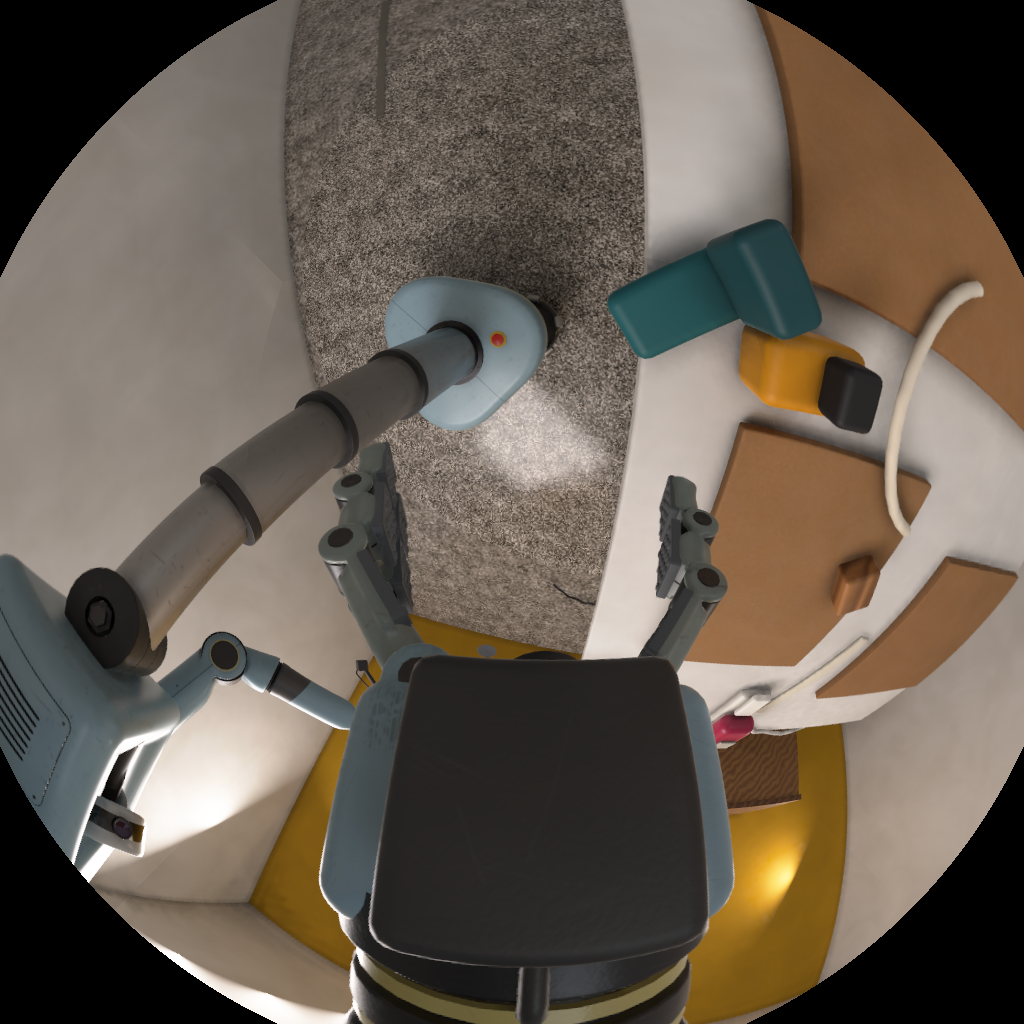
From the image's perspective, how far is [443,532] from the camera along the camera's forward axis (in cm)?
177.3

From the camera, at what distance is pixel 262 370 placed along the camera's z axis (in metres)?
1.07

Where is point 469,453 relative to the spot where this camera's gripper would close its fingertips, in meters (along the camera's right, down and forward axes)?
(-0.188, -0.237, 1.268)

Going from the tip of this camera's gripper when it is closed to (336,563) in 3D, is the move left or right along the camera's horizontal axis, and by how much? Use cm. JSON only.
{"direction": "left", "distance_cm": 5.5}

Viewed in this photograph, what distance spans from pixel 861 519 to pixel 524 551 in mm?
1455

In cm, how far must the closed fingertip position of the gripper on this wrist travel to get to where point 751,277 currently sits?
22.0

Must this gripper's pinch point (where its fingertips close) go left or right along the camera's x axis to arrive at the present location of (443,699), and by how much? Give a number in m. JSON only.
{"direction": "left", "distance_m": 0.016}

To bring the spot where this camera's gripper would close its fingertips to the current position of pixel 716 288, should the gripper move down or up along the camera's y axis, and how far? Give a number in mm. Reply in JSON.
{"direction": "up", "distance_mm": 200}

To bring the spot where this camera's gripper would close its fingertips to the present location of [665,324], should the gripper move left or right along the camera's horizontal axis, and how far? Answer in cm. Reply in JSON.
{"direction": "right", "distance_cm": 13.9}

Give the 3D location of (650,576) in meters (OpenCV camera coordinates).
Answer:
(0.244, 0.114, 0.557)

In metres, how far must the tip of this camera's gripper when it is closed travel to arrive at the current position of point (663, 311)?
0.26

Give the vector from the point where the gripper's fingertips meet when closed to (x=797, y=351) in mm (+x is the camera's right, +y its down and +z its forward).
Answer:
(250, -135, 60)

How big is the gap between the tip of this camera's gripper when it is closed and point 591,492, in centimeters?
126.0

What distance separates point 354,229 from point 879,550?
1.78 m

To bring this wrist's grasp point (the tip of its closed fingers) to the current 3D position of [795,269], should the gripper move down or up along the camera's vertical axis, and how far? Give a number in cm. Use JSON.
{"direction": "up", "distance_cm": 15.6}

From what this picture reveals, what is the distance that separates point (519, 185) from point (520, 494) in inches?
47.71

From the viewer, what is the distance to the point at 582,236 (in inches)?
30.74

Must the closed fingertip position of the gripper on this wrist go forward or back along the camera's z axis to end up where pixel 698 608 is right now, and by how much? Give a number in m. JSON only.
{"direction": "back", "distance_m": 0.060}

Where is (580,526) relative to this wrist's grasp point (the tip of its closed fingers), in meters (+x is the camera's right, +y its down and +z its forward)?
(0.296, 0.075, 1.344)

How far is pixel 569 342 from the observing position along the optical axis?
1.02m
